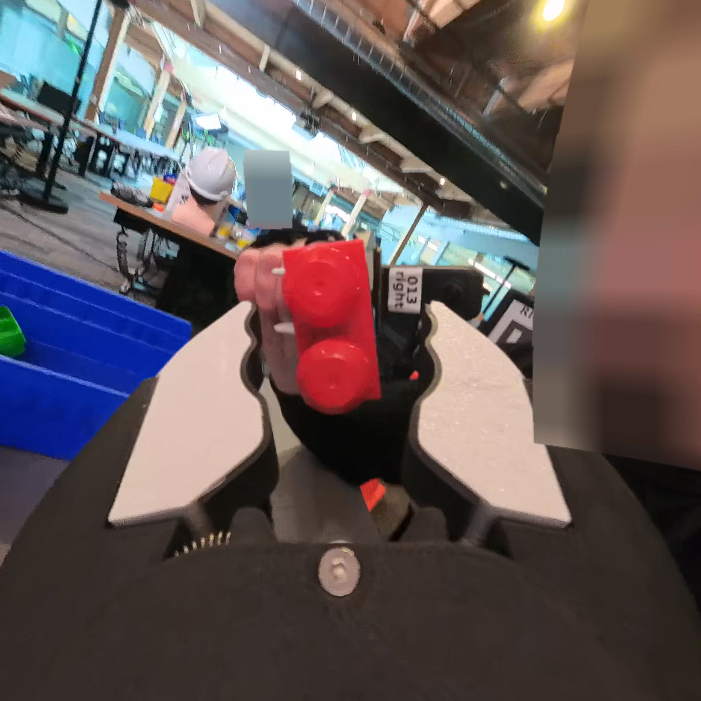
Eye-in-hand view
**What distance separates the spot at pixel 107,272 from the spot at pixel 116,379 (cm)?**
Best guess: 267.8 cm.

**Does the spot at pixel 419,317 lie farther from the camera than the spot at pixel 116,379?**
no

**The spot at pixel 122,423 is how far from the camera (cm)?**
That's 7.6 cm.

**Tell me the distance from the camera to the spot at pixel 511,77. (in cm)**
About 357.3 cm.

